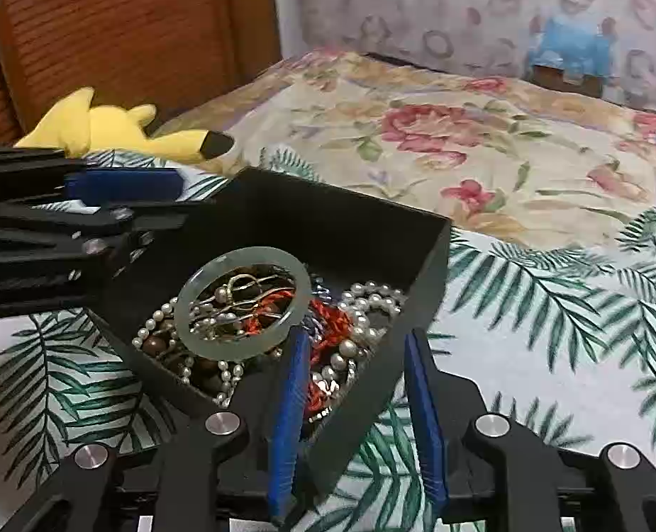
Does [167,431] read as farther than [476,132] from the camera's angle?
No

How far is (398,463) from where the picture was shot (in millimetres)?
173

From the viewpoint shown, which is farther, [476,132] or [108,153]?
[476,132]

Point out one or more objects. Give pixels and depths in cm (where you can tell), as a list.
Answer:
- black open box (359,224): 22.5 cm
- pale green bangle (242,302)
- palm-leaf cloth (572,359): 19.5 cm

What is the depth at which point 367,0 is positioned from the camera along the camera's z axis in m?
1.82

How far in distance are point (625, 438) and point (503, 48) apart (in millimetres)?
1935

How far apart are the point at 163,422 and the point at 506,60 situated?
199.3cm

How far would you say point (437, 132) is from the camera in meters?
0.98

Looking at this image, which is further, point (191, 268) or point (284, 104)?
point (284, 104)

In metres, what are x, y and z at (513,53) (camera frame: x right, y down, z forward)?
(0.816, -0.939, 1.650)

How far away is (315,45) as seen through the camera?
214.2 cm

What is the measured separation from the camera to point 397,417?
189 mm

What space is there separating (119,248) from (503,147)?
3.087 ft

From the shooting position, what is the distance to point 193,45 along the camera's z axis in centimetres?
112.2

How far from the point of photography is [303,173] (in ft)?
2.37

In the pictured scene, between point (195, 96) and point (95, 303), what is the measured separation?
1251 mm

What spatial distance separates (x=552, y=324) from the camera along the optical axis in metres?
0.21

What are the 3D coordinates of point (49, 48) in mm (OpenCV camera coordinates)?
(-644, -475, 754)
